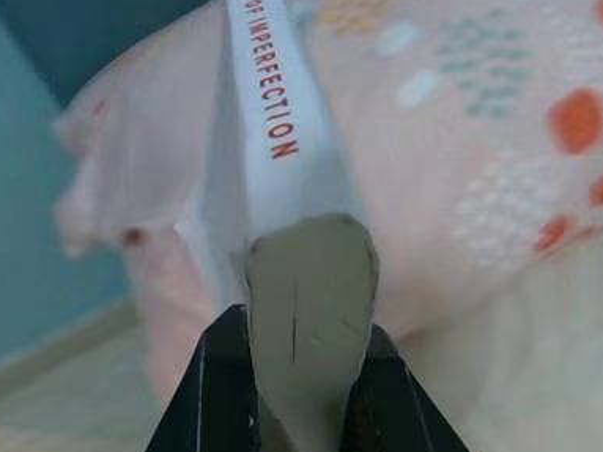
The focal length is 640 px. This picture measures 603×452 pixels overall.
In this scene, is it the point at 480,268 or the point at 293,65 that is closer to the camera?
the point at 293,65

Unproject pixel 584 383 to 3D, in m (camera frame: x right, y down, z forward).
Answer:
(0.153, 0.086, 0.362)

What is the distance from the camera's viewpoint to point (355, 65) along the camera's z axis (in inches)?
14.77

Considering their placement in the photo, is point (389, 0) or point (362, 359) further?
point (389, 0)

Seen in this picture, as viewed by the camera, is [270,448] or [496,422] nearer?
[270,448]

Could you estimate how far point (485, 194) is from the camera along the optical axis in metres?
0.35

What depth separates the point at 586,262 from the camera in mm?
404

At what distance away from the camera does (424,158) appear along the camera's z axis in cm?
34.6

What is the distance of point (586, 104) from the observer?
35.1cm

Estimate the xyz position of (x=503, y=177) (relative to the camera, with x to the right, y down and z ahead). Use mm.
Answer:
(104, -26, 346)

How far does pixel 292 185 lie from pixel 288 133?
1.5cm

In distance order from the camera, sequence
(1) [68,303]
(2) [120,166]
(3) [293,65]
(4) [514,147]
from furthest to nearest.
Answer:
(1) [68,303] > (2) [120,166] > (4) [514,147] > (3) [293,65]

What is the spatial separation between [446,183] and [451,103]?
1.74 inches

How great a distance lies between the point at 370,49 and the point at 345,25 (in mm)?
29

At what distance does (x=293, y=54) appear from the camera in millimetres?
109

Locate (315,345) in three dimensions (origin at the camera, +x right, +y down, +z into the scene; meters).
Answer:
(0.002, 0.014, 0.073)

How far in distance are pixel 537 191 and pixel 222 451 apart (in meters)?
0.32

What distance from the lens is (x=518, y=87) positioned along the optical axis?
0.35 metres

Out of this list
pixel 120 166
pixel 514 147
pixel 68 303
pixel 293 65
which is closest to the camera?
pixel 293 65

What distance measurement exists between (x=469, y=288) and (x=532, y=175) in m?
0.07

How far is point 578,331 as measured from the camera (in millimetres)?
381

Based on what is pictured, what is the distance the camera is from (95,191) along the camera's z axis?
1.625ft

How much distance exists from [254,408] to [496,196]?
0.977 feet
